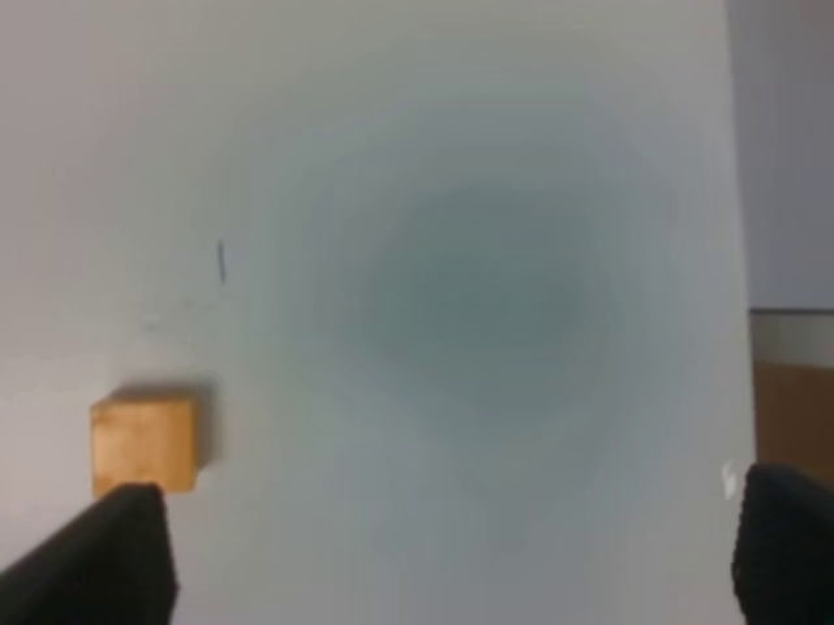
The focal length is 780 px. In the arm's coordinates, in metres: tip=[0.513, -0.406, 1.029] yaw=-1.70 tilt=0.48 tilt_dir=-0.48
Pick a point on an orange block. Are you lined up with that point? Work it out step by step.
Orange block: at (143, 436)
Spot straight below the gripper: (327, 413)
Offset right in the picture ~ -0.083 m
Offset up in the picture ~ -0.007 m
Picture right, in the arm's axes = (cos(yaw), sin(yaw)) = (cos(-1.70), sin(-1.70)) = (-0.129, -0.992)
Picture up, in the arm's axes = (-sin(yaw), cos(yaw)) = (0.992, -0.129)
Move = offset right * picture right + offset up * picture up = -0.083 * (-0.129, -0.992) + (-0.007) * (0.992, -0.129) = (0.004, 0.083) m
Goal = tip + move = (0.513, -0.406) + (0.004, 0.083) = (0.517, -0.323) m
Distance to move = sqrt(0.004**2 + 0.083**2) = 0.083 m
Lined up (within 0.02 m)? 0.083 >= 0.02, so no
